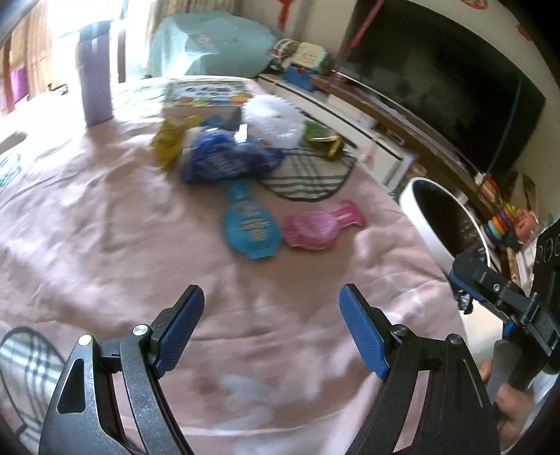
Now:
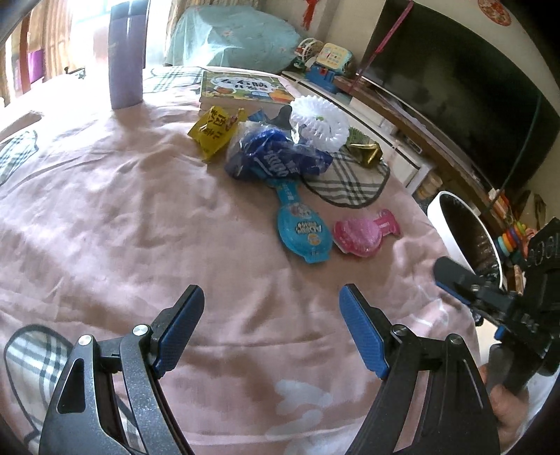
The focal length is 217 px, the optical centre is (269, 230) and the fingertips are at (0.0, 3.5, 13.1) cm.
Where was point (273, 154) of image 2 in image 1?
[218, 156]
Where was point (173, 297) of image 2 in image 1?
[129, 296]
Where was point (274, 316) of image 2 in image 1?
[219, 312]
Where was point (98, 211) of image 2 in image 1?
[71, 223]
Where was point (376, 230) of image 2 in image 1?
[332, 222]
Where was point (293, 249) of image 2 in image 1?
[236, 246]
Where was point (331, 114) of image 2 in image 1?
[285, 110]
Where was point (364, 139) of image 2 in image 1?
[325, 132]
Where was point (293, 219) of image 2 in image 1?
[237, 217]
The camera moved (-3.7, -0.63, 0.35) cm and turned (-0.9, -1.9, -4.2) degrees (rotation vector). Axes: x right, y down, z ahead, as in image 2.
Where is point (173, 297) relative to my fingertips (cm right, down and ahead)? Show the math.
Match in image 1: (129, 296)
Lens distortion: too large to triangulate
Depth by eye ~ 12.8 cm
Right of the camera ~ -6.3 cm
Down from the camera ~ 4.4 cm
From the fingertips = (right, down, depth) - fingertips = (-6.3, 4.4, 12.8) - (0.0, 3.5, 13.1) = (-6.3, 0.9, -0.3) cm
Would closing now pinch that exact spot? no
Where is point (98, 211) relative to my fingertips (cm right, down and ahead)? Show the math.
Match in image 1: (71, 223)
Lens distortion: too large to triangulate
Depth by eye ~ 14.6 cm
Right of the camera ~ -15.0 cm
Down from the camera ~ -1.6 cm
From the fingertips = (right, down, depth) - fingertips = (-15.0, -1.6, 14.6) - (0.0, 3.5, 13.1) = (-15.0, -5.1, 1.5) cm
Would closing now pinch that exact spot? no
